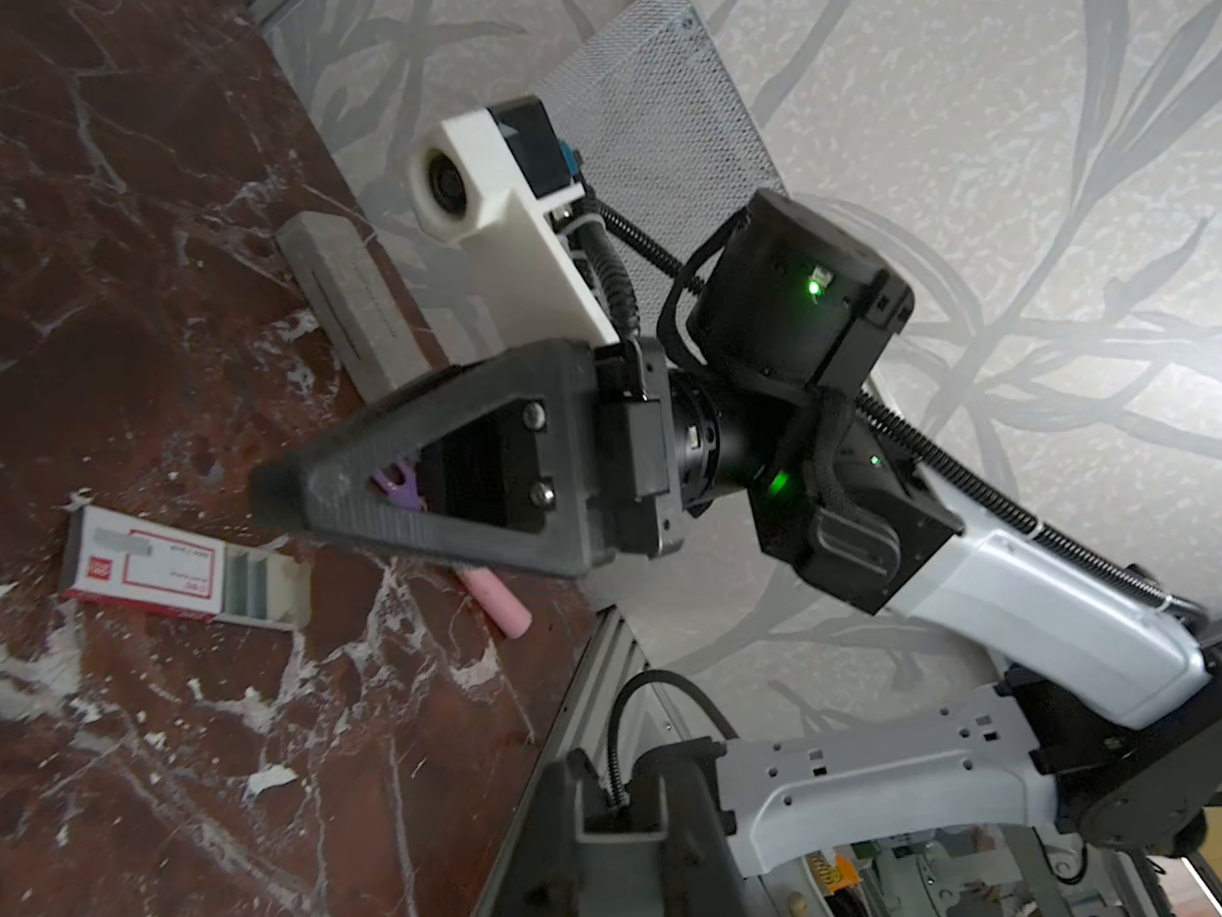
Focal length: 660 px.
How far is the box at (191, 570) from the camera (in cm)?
33.1
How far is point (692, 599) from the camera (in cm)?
77.2
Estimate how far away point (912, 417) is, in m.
0.683
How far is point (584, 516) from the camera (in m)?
0.197
